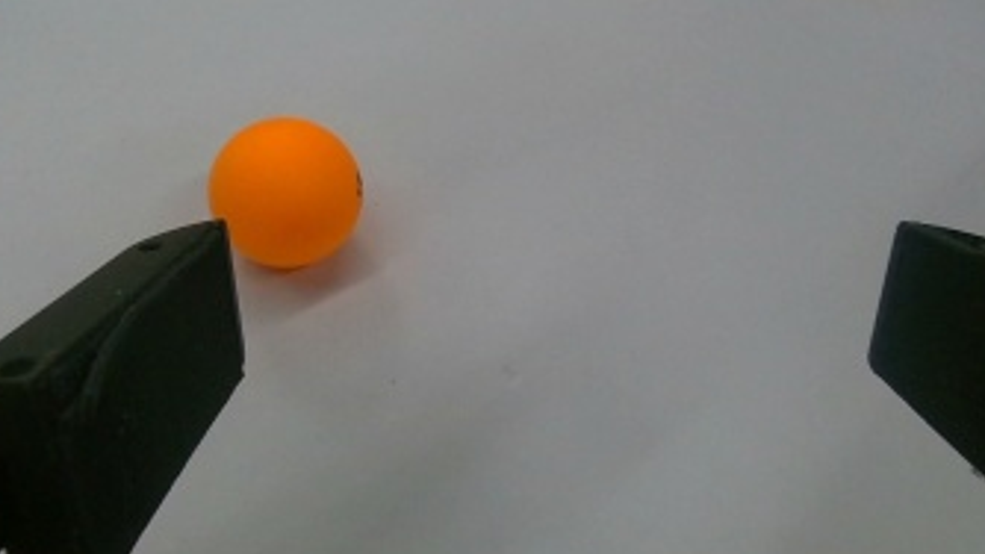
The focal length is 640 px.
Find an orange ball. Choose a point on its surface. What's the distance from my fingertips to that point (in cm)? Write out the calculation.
Where the fingertips would meet: at (543, 244), depth ~ 11.2 cm
Orange ball: at (284, 193), depth ~ 16.1 cm
Ahead = object depth - fingertip depth = 16.1 - 11.2 = 4.9 cm
Right of the fingertips ~ -6.1 cm
Down from the fingertips ~ -1.2 cm
Total distance = sqrt(ahead**2 + right**2 + down**2) = sqrt(4.9**2 + (-6.1)**2 + (-1.2)**2) = 7.9 cm
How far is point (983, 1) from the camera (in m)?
0.348
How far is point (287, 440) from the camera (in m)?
0.153
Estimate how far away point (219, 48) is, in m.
0.243
